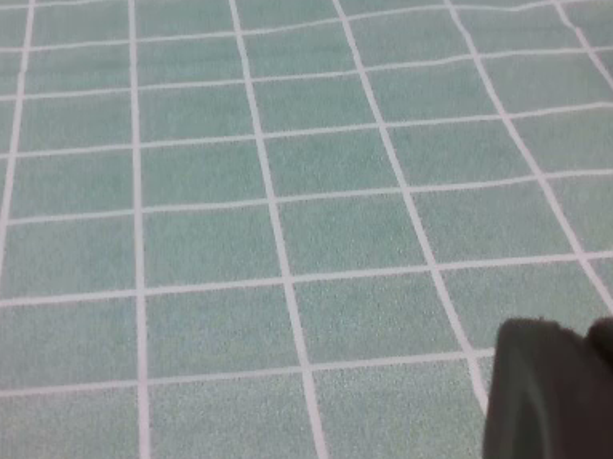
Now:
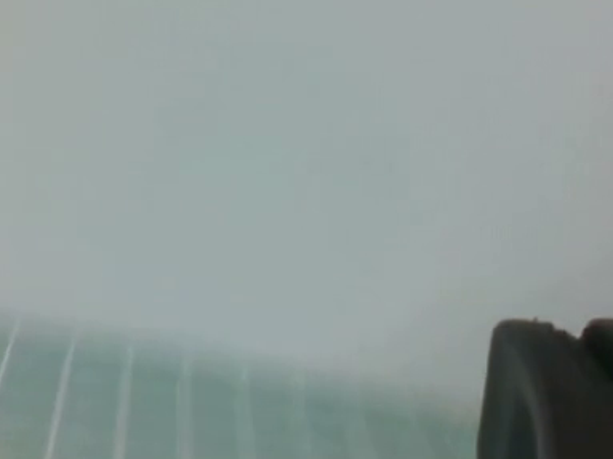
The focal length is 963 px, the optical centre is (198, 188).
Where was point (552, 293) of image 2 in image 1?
out of view
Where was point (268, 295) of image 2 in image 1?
out of view
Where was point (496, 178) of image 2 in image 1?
out of view
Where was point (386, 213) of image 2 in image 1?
out of view
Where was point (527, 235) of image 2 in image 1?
out of view
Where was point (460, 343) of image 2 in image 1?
out of view
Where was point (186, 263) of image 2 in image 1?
out of view
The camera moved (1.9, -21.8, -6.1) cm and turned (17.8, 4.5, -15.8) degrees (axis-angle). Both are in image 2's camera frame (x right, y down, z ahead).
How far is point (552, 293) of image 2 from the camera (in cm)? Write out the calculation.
In image 1: out of view, so can't triangulate
Depth ≈ 59.2 cm
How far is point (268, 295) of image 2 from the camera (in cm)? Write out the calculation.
In image 1: out of view, so can't triangulate
Depth ≈ 59.5 cm
